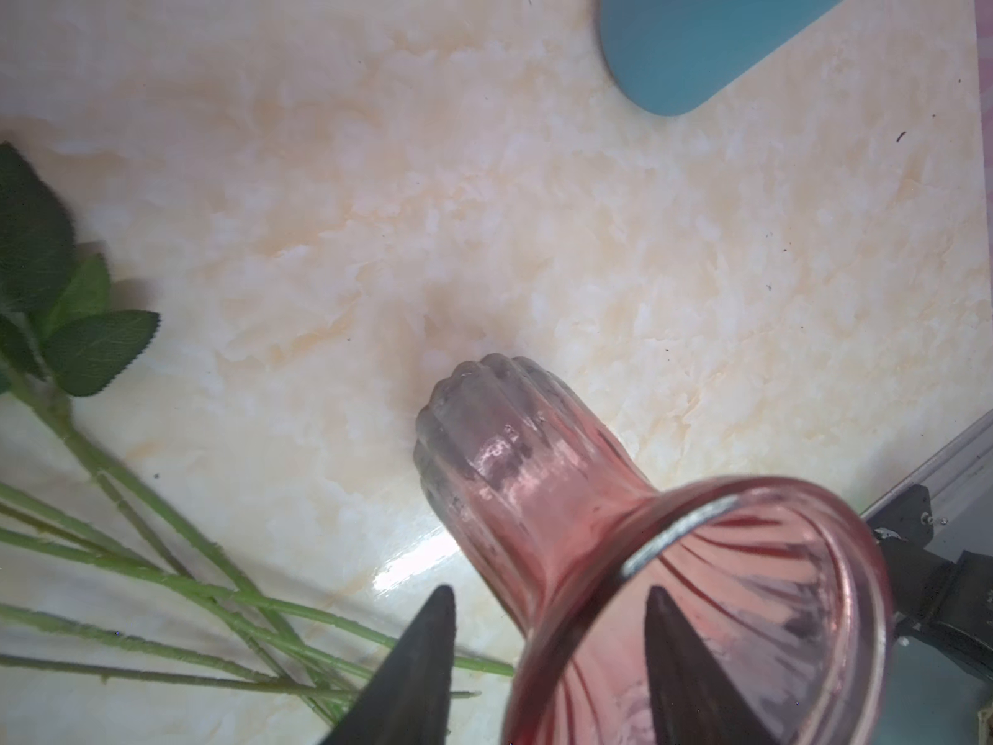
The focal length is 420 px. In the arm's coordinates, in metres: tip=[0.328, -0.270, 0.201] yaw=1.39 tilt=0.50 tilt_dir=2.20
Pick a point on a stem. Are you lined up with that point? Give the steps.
Stem: at (126, 642)
Going straight down, the gripper lands at: (438, 424)
Error right in the image ≈ -0.160 m
Error up in the image ≈ -0.092 m
Image right, in the arm's axes = (cos(yaw), sin(yaw)) = (cos(1.39), sin(1.39)) = (0.180, 0.984)
Image up, in the arm's axes = (-sin(yaw), cos(yaw)) = (-0.984, 0.180)
Move = error right × image right + error up × image up = -0.160 × (0.180, 0.984) + (-0.092) × (-0.984, 0.180) = (0.062, -0.174) m
Target = tip + move = (0.328, -0.270) + (0.062, -0.174) = (0.390, -0.444) m
Distance to move = √(0.062² + (-0.174)²) = 0.185 m
Lined up (within 0.02 m)? 0.185 ≥ 0.02, so no
